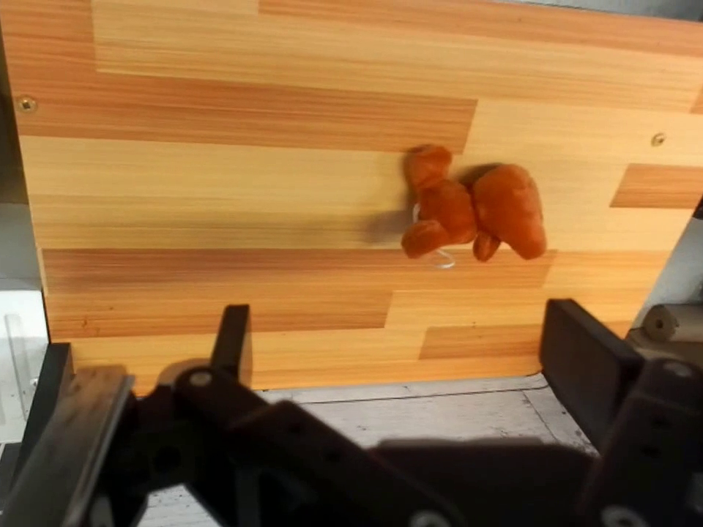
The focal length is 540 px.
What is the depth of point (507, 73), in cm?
26.7
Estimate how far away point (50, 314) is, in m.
0.295
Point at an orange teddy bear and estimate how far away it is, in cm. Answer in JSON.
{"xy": [485, 214], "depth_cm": 27.0}
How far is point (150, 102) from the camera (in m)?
0.246
